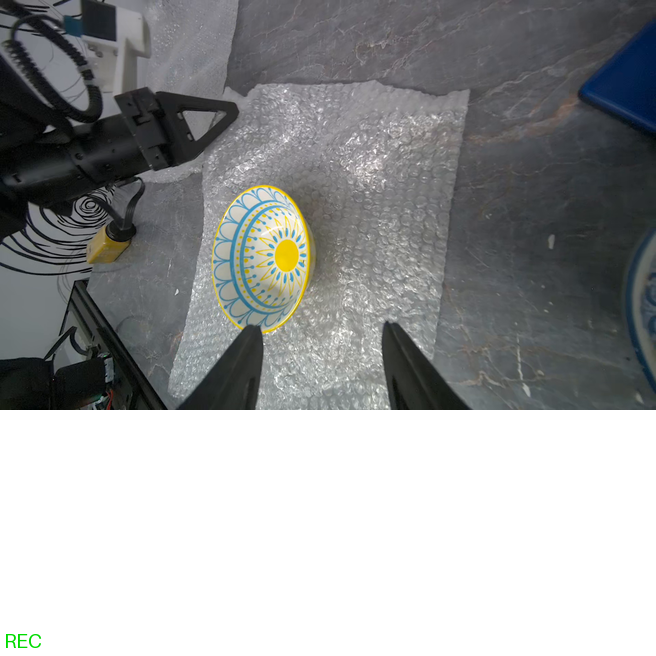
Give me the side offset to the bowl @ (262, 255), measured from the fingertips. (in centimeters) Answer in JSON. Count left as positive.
{"left_cm": 6.7}
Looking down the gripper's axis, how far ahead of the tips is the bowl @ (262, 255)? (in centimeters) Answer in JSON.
{"value_cm": 13.7}
